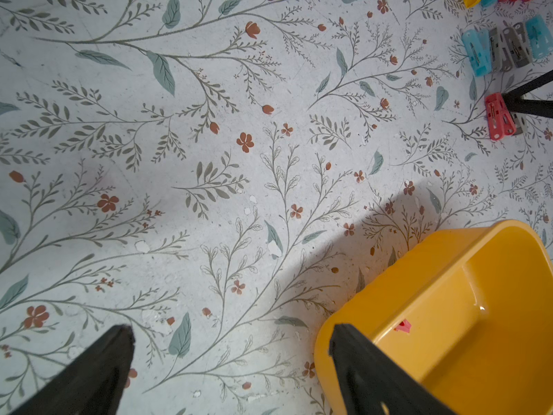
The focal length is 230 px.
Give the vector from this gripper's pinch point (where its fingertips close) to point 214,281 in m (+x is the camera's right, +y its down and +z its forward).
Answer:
(-0.042, 0.012, 0.109)

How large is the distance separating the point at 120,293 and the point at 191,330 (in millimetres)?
66

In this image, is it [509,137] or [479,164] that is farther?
[509,137]

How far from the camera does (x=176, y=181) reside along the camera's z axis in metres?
0.19

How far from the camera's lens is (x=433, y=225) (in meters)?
0.31

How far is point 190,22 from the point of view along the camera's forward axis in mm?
206

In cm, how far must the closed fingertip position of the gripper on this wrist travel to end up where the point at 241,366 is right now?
14.0

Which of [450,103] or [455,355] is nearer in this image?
[455,355]

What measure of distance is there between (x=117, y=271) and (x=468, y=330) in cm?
39.3

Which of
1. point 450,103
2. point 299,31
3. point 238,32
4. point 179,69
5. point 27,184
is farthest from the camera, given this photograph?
point 450,103

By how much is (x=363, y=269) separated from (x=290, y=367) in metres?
0.12

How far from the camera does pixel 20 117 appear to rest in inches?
5.90

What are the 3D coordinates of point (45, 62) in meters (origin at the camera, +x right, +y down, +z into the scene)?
(-0.182, -0.107, 0.157)

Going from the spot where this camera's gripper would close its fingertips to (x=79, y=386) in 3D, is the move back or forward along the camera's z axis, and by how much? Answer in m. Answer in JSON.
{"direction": "back", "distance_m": 0.039}

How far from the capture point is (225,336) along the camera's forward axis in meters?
0.20

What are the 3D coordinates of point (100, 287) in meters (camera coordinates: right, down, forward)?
(-0.140, 0.060, 0.167)

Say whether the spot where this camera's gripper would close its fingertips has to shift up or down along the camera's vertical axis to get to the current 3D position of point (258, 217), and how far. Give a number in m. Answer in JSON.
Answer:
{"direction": "up", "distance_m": 0.041}

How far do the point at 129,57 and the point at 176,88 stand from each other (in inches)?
1.75

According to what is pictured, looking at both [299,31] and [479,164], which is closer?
[299,31]

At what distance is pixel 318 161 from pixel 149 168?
0.17 m

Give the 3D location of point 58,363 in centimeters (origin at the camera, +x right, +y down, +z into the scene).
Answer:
(-16.3, 11.0, 15.3)

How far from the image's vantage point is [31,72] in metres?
0.15

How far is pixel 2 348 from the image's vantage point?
14.0 cm

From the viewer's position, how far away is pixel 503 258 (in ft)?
0.95

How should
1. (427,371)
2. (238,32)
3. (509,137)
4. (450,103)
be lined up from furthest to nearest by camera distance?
1. (509,137)
2. (450,103)
3. (427,371)
4. (238,32)

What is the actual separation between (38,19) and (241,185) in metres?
0.20

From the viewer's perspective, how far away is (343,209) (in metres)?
0.26
